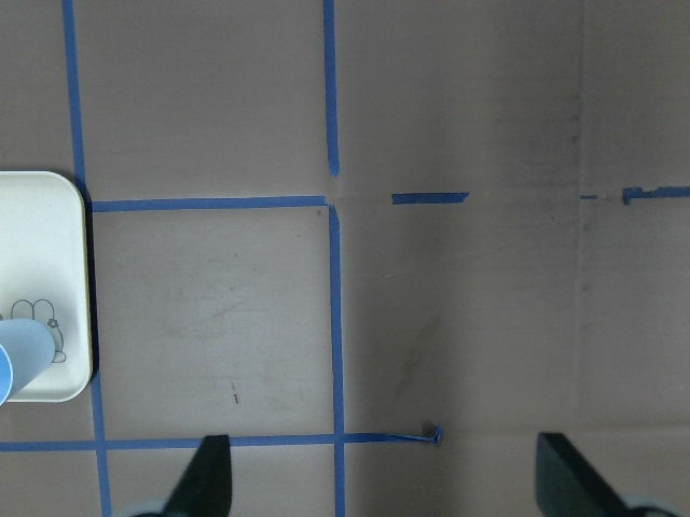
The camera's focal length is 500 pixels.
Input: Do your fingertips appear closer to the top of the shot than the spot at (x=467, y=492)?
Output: yes
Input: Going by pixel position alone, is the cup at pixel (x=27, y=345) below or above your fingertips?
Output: above
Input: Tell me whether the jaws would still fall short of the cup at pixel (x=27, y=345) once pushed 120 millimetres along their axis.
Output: yes
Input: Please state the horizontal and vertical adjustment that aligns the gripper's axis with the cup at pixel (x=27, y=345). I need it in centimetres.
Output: left: 29.6 centimetres and down: 4.7 centimetres
